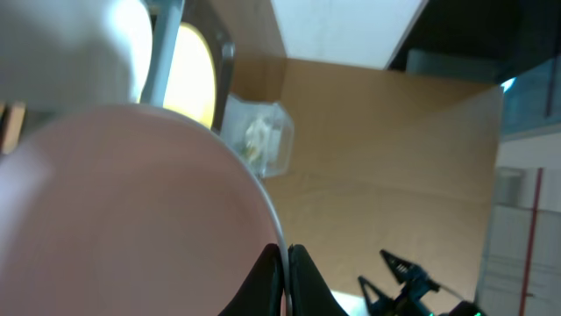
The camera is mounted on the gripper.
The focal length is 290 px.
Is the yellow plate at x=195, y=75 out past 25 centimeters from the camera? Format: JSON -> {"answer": true}
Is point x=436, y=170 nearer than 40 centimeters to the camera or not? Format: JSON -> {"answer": false}
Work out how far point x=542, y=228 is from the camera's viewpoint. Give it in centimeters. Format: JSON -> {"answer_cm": 289.5}
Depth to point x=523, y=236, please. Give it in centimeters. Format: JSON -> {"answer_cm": 300.0}
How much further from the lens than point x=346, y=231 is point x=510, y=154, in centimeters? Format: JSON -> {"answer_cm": 129.7}
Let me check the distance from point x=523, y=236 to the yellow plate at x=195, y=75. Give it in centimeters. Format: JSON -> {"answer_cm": 386.8}
